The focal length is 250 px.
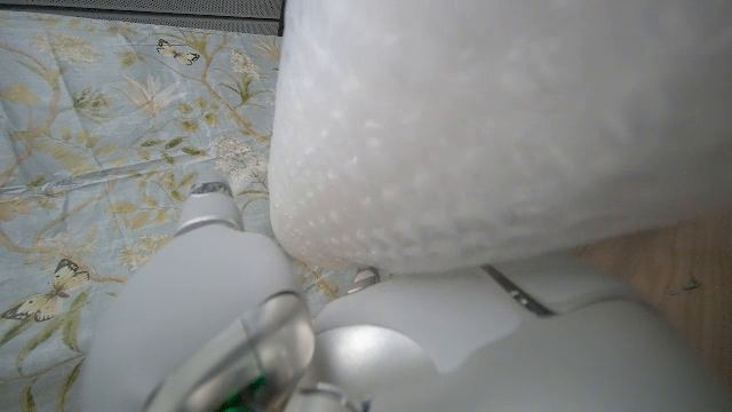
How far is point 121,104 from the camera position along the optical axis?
1.669 ft

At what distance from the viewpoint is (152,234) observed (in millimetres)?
446

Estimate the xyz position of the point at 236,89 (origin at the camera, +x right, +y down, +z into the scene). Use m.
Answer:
(-0.320, -0.291, 0.657)

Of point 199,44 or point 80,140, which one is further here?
point 199,44

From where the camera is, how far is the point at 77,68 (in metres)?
0.493

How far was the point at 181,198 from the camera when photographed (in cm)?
49.4

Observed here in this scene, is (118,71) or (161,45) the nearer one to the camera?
(118,71)

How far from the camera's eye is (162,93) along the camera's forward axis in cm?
56.0

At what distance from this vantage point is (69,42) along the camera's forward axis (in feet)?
1.646

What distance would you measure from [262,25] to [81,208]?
4.716ft

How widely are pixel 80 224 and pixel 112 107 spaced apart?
23.0cm

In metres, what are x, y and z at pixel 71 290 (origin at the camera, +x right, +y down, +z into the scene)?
(-0.415, 0.102, 0.366)

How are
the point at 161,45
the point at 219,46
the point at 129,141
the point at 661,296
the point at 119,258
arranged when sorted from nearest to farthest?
1. the point at 661,296
2. the point at 119,258
3. the point at 129,141
4. the point at 161,45
5. the point at 219,46

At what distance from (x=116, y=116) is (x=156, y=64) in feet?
0.519

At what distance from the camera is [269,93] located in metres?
0.706

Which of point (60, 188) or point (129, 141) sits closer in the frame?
point (60, 188)

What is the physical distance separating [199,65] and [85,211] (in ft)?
1.304

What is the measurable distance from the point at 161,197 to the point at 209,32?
46.6cm

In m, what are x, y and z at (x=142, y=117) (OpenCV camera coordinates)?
(-0.444, -0.179, 0.519)

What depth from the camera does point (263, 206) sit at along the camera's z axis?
1.828 feet

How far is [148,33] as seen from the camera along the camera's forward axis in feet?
1.949

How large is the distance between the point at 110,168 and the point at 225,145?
20.1 centimetres

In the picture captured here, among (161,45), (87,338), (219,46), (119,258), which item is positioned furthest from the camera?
(219,46)
